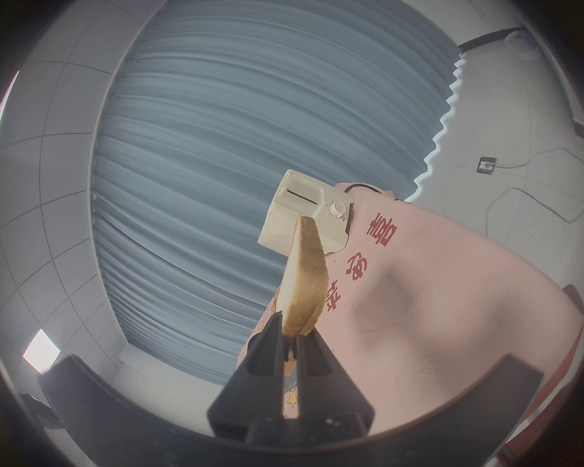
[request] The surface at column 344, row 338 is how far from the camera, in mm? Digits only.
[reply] 184
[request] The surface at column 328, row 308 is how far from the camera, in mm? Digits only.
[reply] 257
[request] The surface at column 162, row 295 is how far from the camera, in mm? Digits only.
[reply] 1316
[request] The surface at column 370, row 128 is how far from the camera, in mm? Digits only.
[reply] 838
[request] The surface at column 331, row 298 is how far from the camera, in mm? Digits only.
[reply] 258
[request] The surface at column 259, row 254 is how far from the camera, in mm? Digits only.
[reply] 1140
